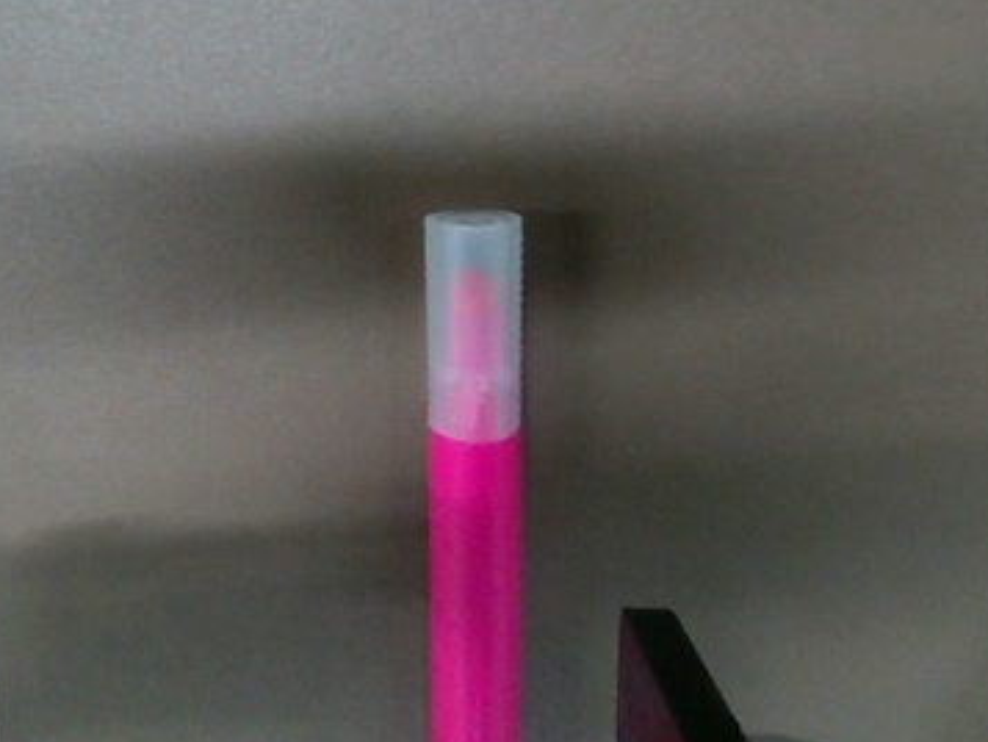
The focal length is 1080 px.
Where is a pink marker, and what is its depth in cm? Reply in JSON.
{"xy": [471, 604], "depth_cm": 17.3}
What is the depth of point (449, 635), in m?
0.18
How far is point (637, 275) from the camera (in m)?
0.17
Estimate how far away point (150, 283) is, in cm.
17.3
